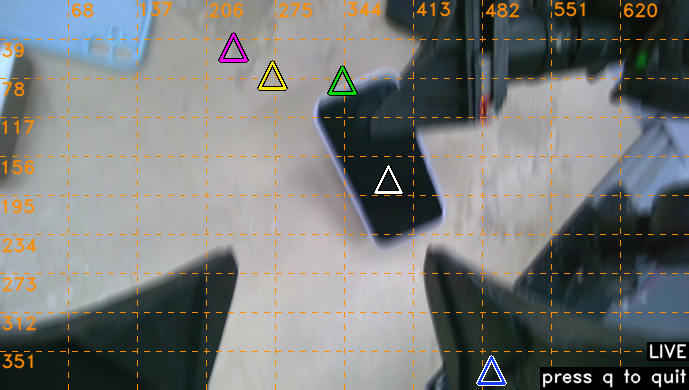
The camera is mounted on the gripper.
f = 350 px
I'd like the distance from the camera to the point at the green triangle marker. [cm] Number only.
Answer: 38.6
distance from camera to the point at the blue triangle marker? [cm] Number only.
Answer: 8.9
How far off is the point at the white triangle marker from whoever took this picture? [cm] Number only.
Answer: 31.1
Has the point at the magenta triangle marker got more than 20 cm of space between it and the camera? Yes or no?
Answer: Yes.
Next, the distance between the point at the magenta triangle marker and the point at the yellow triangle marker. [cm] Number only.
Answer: 4.6
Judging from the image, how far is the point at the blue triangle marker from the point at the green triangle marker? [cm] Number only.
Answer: 34.8
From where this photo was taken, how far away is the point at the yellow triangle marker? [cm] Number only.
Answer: 35.6
